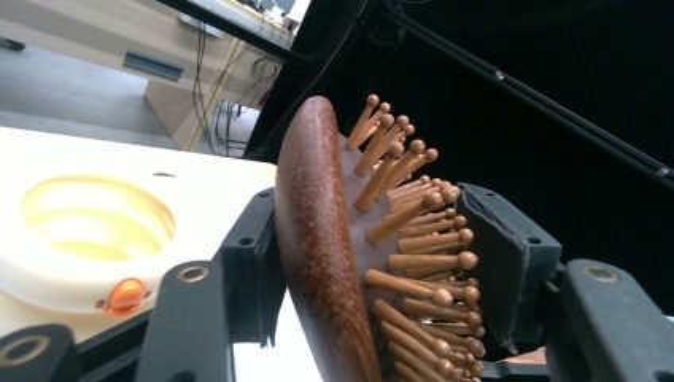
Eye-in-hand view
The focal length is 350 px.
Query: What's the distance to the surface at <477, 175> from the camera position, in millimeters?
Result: 1177 millimeters or so.
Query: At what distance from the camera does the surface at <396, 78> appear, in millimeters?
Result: 1395 millimeters.
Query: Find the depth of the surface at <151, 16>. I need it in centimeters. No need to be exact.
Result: Depth: 121 centimeters.
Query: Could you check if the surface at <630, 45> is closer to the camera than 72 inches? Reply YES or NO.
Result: YES
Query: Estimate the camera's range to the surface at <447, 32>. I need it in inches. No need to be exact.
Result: Close to 49 inches.
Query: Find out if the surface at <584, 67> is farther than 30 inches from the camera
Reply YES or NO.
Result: YES
